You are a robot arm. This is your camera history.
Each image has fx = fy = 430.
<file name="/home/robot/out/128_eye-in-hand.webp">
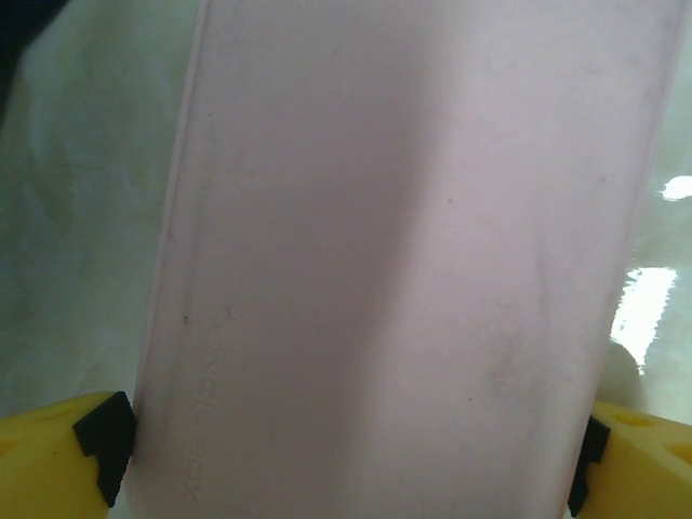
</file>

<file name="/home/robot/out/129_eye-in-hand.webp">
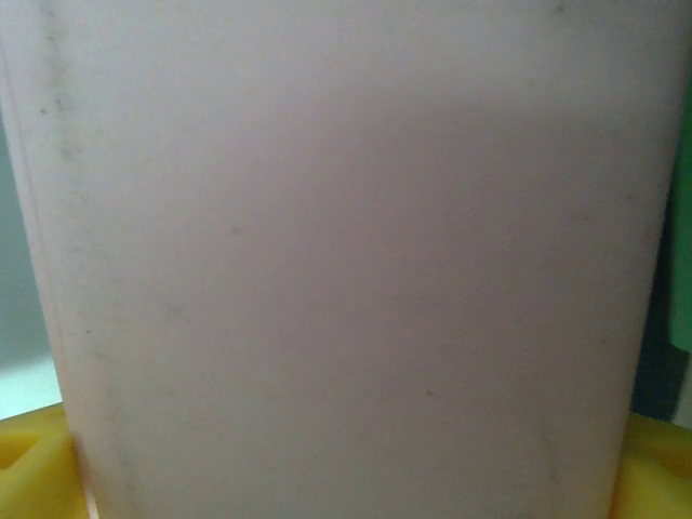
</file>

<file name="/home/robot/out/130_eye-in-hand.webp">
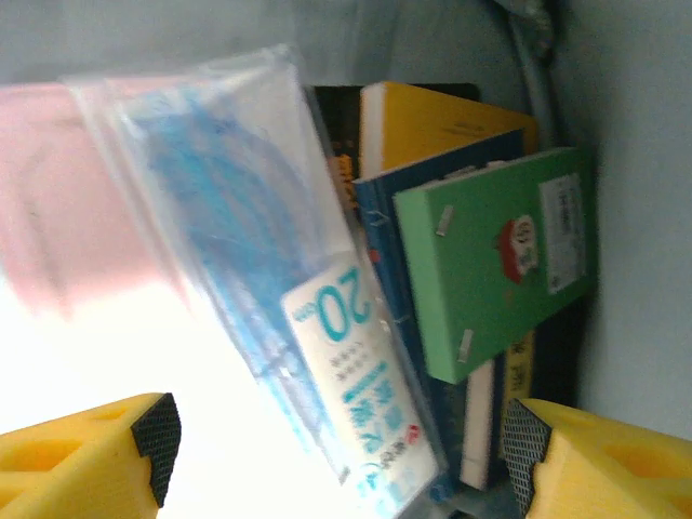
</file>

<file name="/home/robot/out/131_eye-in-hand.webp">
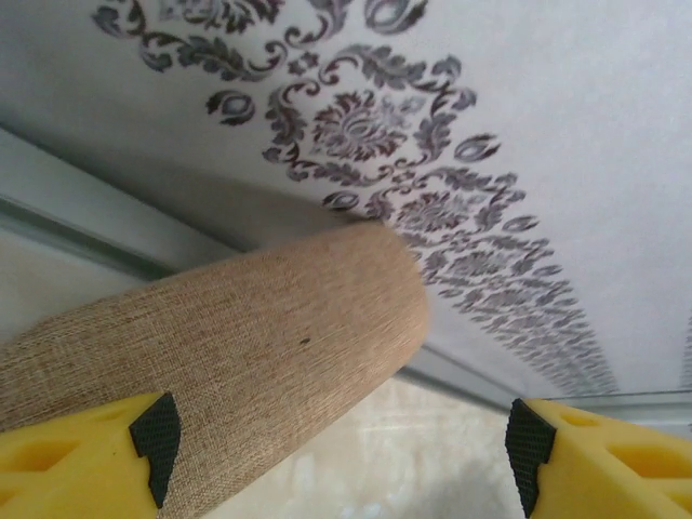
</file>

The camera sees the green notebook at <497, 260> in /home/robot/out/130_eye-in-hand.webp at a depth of 21 cm.
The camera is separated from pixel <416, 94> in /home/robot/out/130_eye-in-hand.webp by 20 cm.
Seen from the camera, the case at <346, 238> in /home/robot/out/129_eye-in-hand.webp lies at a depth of 6 cm.
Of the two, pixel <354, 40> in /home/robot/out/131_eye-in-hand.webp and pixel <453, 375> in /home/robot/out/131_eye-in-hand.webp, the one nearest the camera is pixel <354, 40> in /home/robot/out/131_eye-in-hand.webp.
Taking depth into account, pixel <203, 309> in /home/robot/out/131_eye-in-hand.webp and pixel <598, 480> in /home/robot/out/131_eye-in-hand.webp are 9 cm apart.
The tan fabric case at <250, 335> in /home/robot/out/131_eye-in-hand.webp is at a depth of 12 cm.
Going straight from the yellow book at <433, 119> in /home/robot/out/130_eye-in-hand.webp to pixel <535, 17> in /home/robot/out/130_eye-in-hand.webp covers 12 cm.
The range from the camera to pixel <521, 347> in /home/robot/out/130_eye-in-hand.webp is 25 cm.
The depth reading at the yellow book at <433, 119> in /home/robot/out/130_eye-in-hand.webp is 21 cm.
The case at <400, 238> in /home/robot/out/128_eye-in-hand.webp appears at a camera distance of 7 cm.
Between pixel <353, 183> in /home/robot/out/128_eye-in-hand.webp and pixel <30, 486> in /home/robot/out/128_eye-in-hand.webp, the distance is 7 cm.
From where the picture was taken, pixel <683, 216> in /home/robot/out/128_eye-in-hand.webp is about 9 cm away.
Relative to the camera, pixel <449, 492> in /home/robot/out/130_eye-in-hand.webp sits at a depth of 24 cm.
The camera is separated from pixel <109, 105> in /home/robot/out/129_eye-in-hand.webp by 5 cm.
